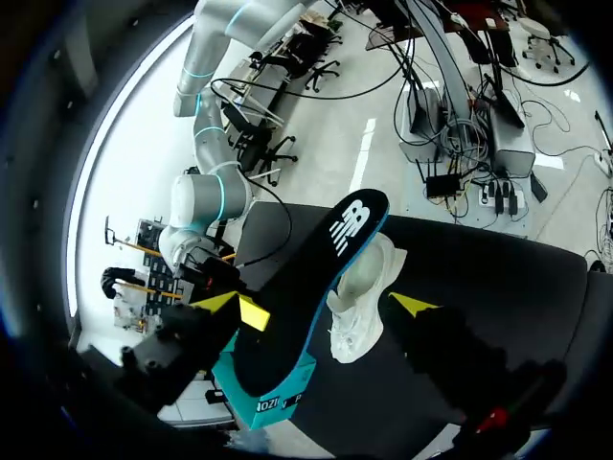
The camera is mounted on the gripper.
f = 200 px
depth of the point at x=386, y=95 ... 5.1 ft
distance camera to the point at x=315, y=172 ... 6.4 ft
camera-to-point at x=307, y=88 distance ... 8.7 ft
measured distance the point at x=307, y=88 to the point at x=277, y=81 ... 3.7 ft
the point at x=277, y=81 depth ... 10.7 ft
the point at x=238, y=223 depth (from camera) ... 9.7 ft
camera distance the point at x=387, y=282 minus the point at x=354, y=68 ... -5.4 ft
